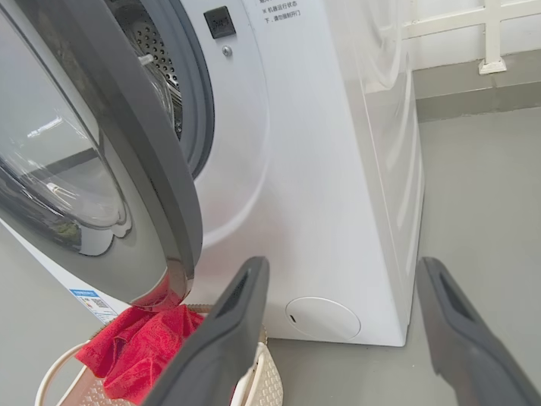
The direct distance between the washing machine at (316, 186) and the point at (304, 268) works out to 12 centimetres.
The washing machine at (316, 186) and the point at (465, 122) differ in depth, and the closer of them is the washing machine at (316, 186).
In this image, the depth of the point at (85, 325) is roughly 81 centimetres.
